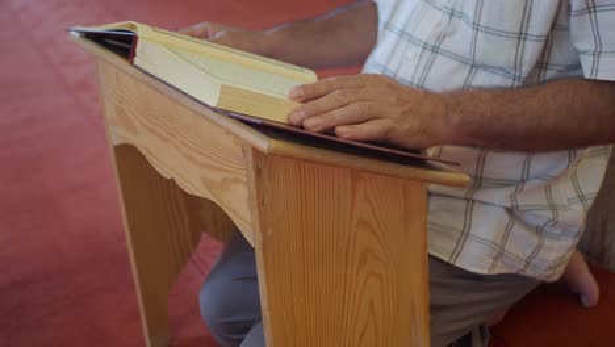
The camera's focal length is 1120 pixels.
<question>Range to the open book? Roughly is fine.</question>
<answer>1145 mm</answer>
